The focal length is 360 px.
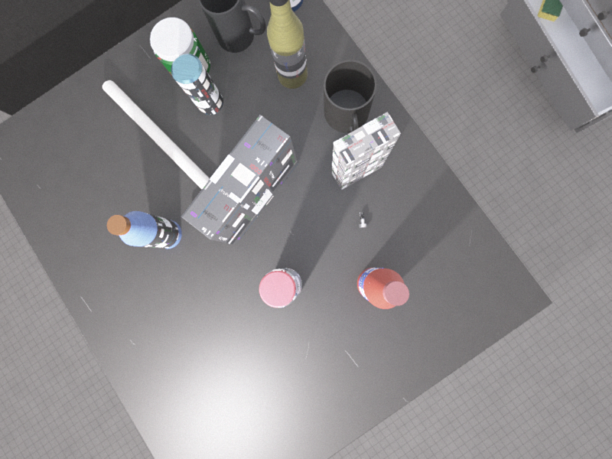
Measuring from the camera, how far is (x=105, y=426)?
1.521m

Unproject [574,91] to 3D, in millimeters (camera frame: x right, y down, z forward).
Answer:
(973, -500, 1311)

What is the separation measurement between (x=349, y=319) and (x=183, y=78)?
1.678 feet

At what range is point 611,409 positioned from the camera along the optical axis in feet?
4.657

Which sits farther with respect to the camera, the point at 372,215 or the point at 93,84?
the point at 93,84

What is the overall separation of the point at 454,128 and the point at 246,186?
129.7 centimetres

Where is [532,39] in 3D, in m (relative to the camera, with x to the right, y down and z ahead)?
(0.862, -0.723, 1.377)

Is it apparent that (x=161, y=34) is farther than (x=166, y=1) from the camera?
No

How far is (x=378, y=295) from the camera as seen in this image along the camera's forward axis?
50.9 cm

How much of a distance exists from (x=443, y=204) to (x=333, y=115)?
267 millimetres

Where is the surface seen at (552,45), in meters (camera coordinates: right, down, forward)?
(0.892, -0.665, 1.310)

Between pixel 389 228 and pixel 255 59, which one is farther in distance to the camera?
pixel 255 59

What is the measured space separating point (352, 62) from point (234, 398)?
64.1 centimetres

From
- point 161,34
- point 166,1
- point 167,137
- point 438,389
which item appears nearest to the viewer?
point 161,34

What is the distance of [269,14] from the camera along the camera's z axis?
0.745 meters

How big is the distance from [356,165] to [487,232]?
0.997ft

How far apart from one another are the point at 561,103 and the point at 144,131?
4.969 feet

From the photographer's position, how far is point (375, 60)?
5.271 feet

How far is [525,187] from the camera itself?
1519 mm

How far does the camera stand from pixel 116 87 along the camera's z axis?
2.382ft

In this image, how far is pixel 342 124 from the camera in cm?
67.3

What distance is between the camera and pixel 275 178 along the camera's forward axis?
63.6 cm

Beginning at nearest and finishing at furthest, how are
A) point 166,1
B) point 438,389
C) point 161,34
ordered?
point 161,34, point 166,1, point 438,389
